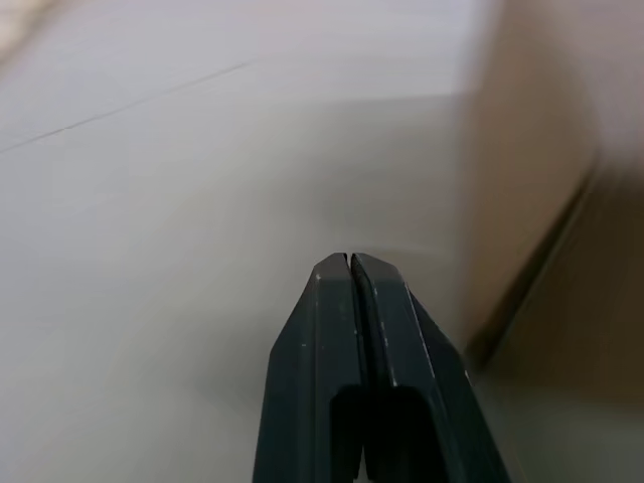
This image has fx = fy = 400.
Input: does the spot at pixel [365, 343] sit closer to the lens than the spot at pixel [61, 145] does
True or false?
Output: True.
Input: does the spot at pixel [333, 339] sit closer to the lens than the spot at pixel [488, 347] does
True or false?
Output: True.
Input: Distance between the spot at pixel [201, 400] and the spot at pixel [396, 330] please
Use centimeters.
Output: distance from the spot at pixel [201, 400] to the spot at pixel [396, 330] is roughly 4.4 cm
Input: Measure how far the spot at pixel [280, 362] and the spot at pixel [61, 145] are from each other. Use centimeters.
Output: Straight-line distance, the spot at pixel [280, 362] to the spot at pixel [61, 145]: 15.1 cm.
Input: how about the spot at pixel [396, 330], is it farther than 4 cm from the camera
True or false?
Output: True.
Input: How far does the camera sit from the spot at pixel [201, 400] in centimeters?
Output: The camera sees the spot at pixel [201, 400] at a depth of 8.1 cm.
